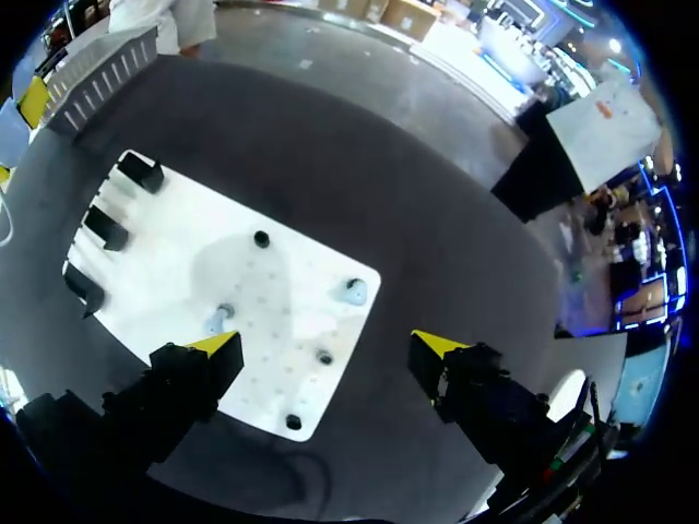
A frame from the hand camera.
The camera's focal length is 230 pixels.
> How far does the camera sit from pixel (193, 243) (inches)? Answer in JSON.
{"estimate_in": 6.2}
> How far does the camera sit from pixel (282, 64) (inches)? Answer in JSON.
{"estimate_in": 46.2}
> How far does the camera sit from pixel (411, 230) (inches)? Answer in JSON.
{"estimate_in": 8.2}
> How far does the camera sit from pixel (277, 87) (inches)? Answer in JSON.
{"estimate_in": 8.4}
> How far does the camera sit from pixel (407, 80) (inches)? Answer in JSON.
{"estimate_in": 55.2}
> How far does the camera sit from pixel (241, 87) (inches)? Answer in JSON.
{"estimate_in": 8.0}
